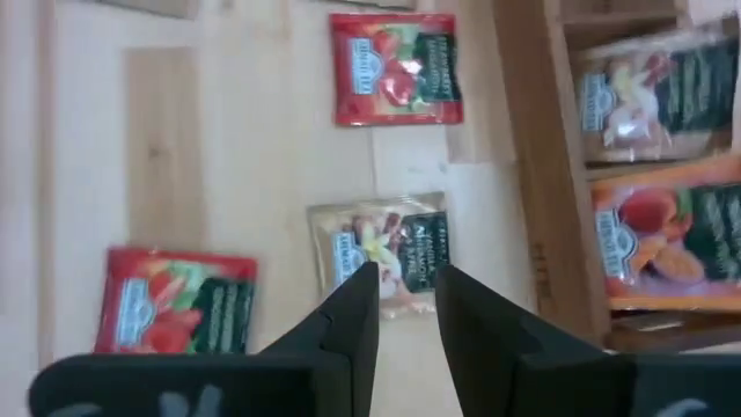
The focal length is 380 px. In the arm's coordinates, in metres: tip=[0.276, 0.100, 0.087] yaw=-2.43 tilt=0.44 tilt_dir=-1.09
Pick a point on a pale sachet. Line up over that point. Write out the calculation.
Pale sachet: at (380, 243)
Where the gripper would land: (372, 256)
Gap right in the picture ~ 0.005 m
Gap up in the picture ~ 0.007 m
Picture right, in the arm's axes = (cos(yaw), sin(yaw)) = (cos(-2.43), sin(-2.43)) = (-0.757, -0.653)
Picture up, in the arm's axes = (-sin(yaw), cos(yaw)) = (0.653, -0.757)
Move = gap right * picture right + gap up * picture up = 0.005 * (-0.757, -0.653) + 0.007 * (0.653, -0.757) = (0.001, -0.009) m
Goal = tip + move = (0.276, 0.100) + (0.001, -0.009) = (0.277, 0.091) m
Length of the move = sqrt(0.001**2 + (-0.009)**2) = 0.009 m
Lined up to begin with (within 0.02 m)? 0.009 < 0.02, so yes
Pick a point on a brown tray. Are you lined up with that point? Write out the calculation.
Brown tray: at (537, 173)
Where the gripper would land: (372, 256)
Gap right in the picture ~ 0.090 m
Gap up in the picture ~ 0.046 m
Picture right, in the arm's axes = (cos(yaw), sin(yaw)) = (cos(-2.43), sin(-2.43)) = (-0.757, -0.653)
Picture up, in the arm's axes = (-sin(yaw), cos(yaw)) = (0.653, -0.757)
Move = gap right * picture right + gap up * picture up = 0.090 * (-0.757, -0.653) + 0.046 * (0.653, -0.757) = (-0.038, -0.094) m
Goal = tip + move = (0.276, 0.100) + (-0.038, -0.094) = (0.238, 0.006) m
Length of the move = sqrt((-0.038)**2 + (-0.094)**2) = 0.101 m
Lined up (within 0.02 m)? 0.101 >= 0.02, so no
